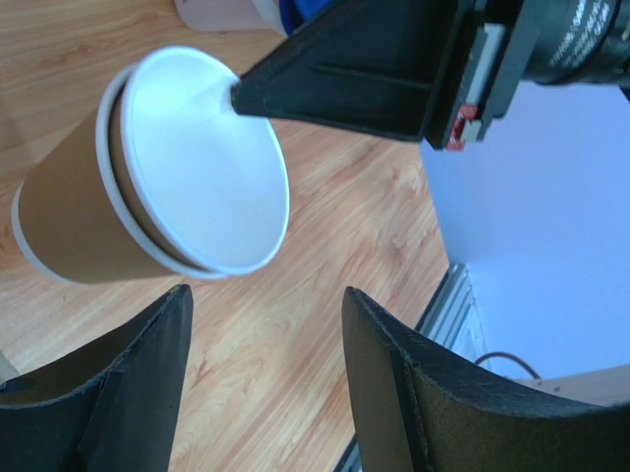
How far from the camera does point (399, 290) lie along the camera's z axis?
64.0 centimetres

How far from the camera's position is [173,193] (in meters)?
0.17

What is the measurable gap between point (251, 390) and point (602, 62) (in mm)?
327

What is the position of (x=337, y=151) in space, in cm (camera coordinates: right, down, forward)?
(2.4, -9.5, 53.4)

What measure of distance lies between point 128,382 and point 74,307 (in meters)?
0.22

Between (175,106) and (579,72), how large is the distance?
0.16m

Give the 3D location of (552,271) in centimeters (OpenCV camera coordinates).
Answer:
(38.1, 5.7, 79.4)

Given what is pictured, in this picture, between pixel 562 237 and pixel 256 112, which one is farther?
pixel 562 237

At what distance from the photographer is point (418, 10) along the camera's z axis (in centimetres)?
18.3

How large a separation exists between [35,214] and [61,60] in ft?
0.47

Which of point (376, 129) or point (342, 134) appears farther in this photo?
point (342, 134)

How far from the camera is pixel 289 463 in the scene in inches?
16.87

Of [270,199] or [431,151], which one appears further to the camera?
[431,151]

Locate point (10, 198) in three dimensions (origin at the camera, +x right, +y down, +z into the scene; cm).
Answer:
(-17.0, -2.1, 24.5)

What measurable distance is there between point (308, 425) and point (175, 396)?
365mm

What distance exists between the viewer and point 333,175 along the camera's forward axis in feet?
1.72

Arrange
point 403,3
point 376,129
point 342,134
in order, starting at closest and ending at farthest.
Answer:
1. point 403,3
2. point 376,129
3. point 342,134

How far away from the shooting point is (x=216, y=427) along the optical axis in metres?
0.36

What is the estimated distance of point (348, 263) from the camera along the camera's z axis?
21.20 inches

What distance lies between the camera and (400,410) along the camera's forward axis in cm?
8.5

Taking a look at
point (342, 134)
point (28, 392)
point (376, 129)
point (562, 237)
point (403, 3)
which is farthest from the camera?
point (562, 237)

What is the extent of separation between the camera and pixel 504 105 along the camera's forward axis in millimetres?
188

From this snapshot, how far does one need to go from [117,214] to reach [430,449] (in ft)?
0.39
